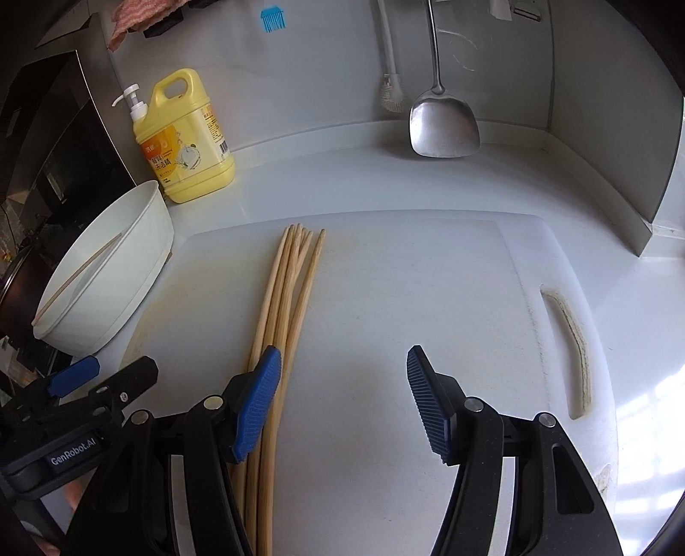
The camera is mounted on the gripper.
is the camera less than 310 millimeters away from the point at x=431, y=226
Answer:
Yes
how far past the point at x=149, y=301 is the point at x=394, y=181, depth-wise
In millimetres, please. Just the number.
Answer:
59
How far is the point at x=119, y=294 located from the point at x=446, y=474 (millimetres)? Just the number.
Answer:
308
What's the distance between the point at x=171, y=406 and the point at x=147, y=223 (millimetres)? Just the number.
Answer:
197
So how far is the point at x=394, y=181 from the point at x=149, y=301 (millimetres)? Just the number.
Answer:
300
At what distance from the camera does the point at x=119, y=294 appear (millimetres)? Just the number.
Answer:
195
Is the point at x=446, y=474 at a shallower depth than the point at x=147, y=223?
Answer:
Yes
